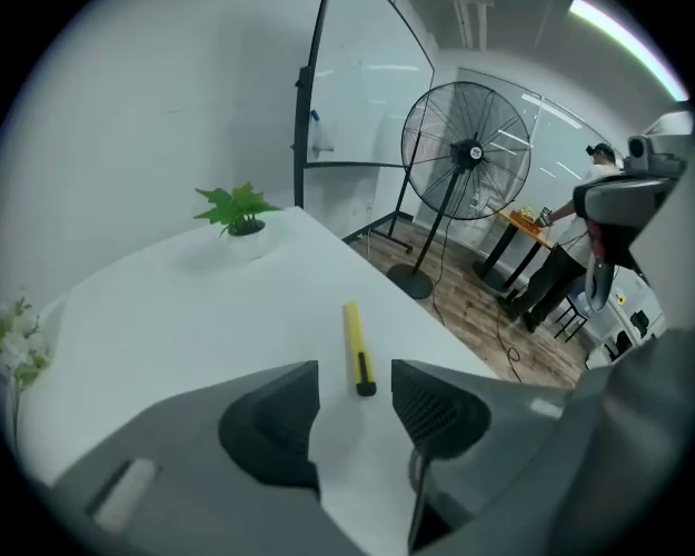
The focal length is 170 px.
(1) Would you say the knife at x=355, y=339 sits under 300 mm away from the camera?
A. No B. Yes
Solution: B
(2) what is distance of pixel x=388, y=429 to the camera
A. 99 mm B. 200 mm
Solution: A
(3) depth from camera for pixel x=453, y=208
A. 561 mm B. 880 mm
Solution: B
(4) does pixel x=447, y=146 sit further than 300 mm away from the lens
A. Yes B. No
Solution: A
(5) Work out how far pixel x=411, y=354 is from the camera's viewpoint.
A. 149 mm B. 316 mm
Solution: A
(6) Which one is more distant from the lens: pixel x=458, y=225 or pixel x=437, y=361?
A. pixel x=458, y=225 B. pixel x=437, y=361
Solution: A
